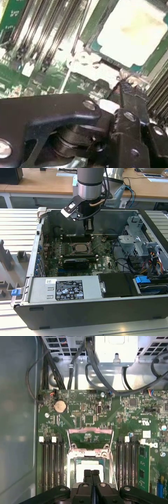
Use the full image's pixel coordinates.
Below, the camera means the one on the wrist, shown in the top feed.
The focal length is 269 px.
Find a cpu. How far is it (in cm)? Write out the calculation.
Position in the image: (132, 31)
Opposite edges: (114, 59), (150, 4)
Size in pixels = √((150 - 114)² + (59 - 4)²) = 66 px
Actual size ≈ 4.8 cm
Depth = focal length × actual size / size in pixels = 269 × 4.8 / 66 = 19.6 cm
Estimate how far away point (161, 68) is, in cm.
22.4
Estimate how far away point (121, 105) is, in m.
0.14
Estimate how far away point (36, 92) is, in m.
0.24
